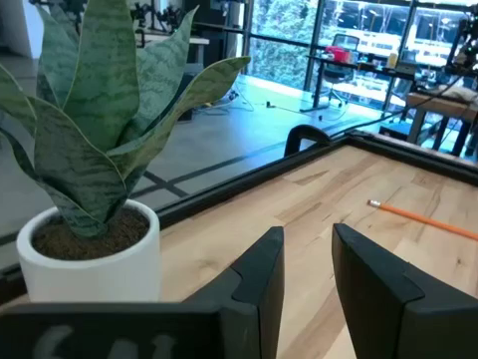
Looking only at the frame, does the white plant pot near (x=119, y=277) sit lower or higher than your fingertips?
lower
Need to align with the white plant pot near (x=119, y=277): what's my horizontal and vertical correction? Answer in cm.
left 12.0 cm; down 8.2 cm
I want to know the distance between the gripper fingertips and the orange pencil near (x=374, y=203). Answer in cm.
43.2 cm
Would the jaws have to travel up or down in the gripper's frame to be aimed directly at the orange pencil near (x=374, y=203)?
down
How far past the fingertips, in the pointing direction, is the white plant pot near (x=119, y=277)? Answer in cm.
9.0 cm
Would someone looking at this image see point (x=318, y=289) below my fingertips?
yes
